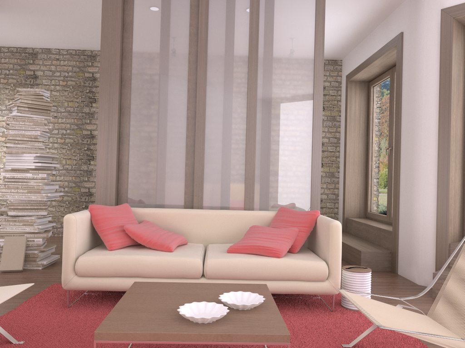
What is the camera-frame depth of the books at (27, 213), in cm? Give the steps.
Edges: (7, 213), (47, 213)
Physical size across the line of sight ≈ 47.0 cm
Size in pixels = 47 - 7 = 40 px
Focal length ≈ 400 px
Depth = focal length · physical size / size in pixels = 400 · 47.0 / 40 = 470.0 cm
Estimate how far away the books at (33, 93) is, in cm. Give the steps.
Edges: (17, 91), (49, 94)
Physical size across the line of sight ≈ 38.6 cm
Size in pixels = √((49 - 17)² + (94 - 91)²) = 32 px
Depth = focal length · physical size / size in pixels = 400 · 38.6 / 32 = 482.5 cm
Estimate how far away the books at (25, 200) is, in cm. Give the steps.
Edges: (8, 200), (48, 200)
Physical size across the line of sight ≈ 47.6 cm
Size in pixels = 48 - 8 = 40 px
Depth = focal length · physical size / size in pixels = 400 · 47.6 / 40 = 476.0 cm
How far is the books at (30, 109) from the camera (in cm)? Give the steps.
Edges: (12, 108), (50, 112)
Physical size across the line of sight ≈ 46.0 cm
Size in pixels = √((50 - 12)² + (112 - 108)²) = 38 px
Depth = focal length · physical size / size in pixels = 400 · 46.0 / 38 = 484.2 cm
